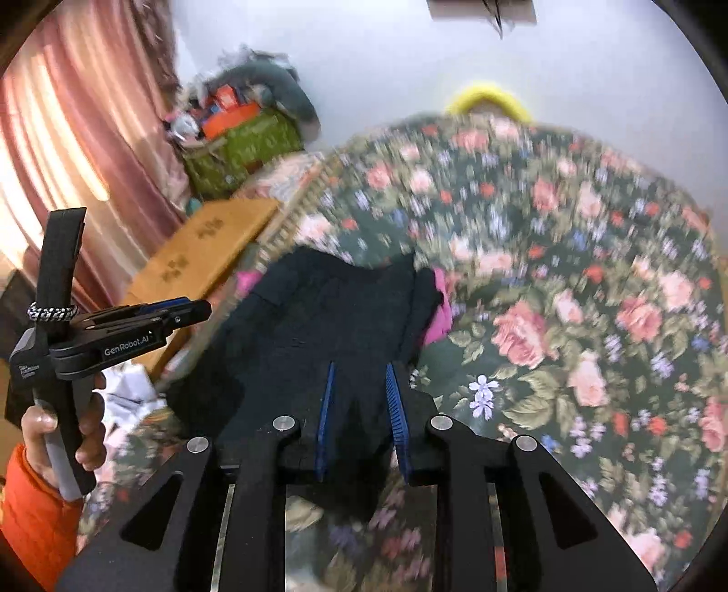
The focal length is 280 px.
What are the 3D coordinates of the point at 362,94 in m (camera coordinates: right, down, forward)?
(0.031, -0.999, 1.084)

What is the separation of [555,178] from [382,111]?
110.2cm

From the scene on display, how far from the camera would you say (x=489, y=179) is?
37.0 centimetres

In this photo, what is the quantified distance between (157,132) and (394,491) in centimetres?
191.7

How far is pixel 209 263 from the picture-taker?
519 mm

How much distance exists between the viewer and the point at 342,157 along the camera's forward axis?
50.4cm

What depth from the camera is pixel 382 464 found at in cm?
16.4

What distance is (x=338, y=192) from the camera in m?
0.448

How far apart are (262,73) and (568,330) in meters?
1.527

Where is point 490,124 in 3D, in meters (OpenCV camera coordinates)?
(0.253, -0.333, 0.406)

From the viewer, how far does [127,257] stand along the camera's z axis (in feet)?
3.680

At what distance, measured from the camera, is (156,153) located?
1166 mm

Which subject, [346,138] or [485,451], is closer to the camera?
[485,451]

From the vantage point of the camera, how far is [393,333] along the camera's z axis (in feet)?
0.699

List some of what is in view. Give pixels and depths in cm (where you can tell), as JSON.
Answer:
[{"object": "curtain", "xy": [68, 137]}, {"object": "pants", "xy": [328, 310], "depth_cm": 26.6}]

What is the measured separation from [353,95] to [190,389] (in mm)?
1405

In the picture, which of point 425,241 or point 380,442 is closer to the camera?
point 380,442

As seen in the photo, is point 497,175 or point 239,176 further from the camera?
point 239,176
